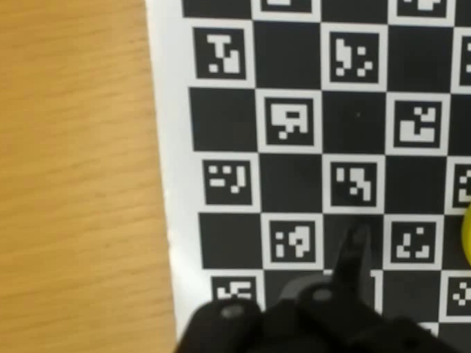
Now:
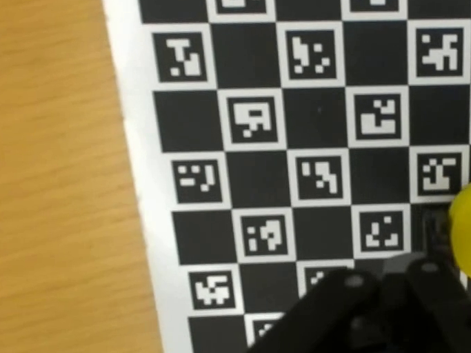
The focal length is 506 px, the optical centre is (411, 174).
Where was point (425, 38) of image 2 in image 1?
[470, 46]
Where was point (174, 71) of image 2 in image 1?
[212, 67]
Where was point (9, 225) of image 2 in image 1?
[25, 219]
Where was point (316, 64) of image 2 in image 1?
[359, 67]
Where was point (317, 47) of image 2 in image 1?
[361, 50]
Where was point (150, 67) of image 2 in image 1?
[188, 62]
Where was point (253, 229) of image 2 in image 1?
[281, 234]
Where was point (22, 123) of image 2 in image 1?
[47, 113]
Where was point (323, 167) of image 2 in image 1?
[357, 173]
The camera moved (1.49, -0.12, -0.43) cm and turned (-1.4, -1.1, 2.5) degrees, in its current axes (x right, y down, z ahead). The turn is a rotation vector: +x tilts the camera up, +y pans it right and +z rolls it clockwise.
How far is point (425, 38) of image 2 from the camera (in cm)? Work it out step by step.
In image 1: (470, 46)
Lens distortion: small
With the camera's turn undone = (470, 46) rotated by (1.4, 1.1, -2.5) degrees = (474, 30)
Disparity in x = 474 - 425 = 49 px
Pixels from centre = 474 - 411 = 63 px
Depth = (focal length · move right - pixels from centre · move ahead) / disparity = (506 · 1.49 - 63 · (-0.43)) / 49 = (753.94 - (-27.09)) / 49 = 781.03 / 49 = 15.9 cm
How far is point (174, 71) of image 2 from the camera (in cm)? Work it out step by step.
In image 1: (212, 67)
Lens distortion: small
With the camera's turn undone = (212, 67) rotated by (1.4, 1.1, -2.5) degrees = (217, 63)
Disparity in x = 217 - 174 = 43 px
Pixels from centre = 217 - 411 = -194 px
Depth = (focal length · move right - pixels from centre · move ahead) / disparity = (506 · 1.49 - (-194) · (-0.43)) / 43 = (753.94 - 83.42) / 43 = 670.52 / 43 = 15.6 cm
